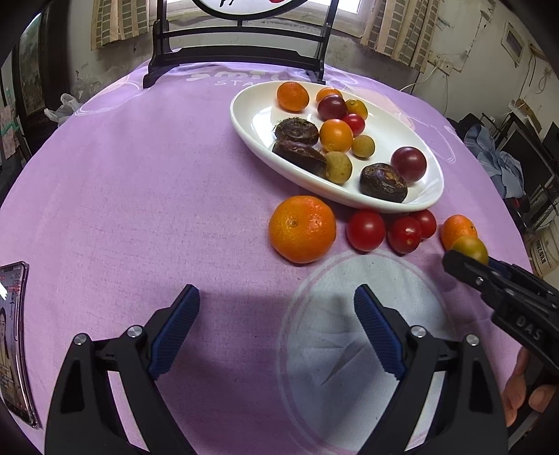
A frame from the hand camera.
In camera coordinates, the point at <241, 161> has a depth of 18.9 centimetres.
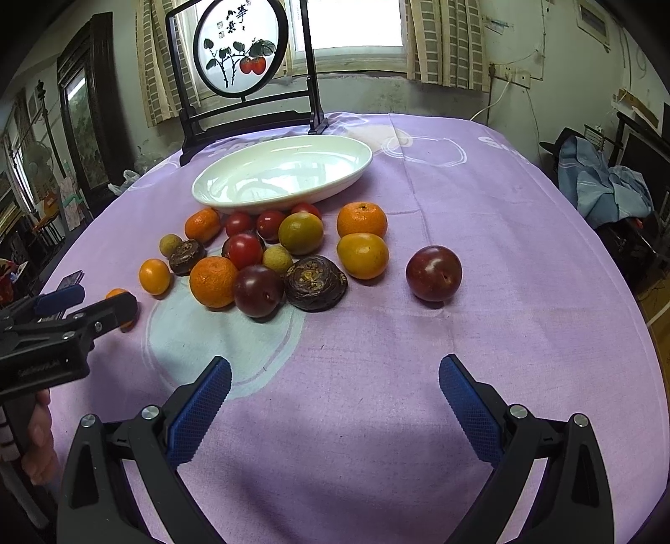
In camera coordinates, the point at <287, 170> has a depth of 36.0 centimetres.
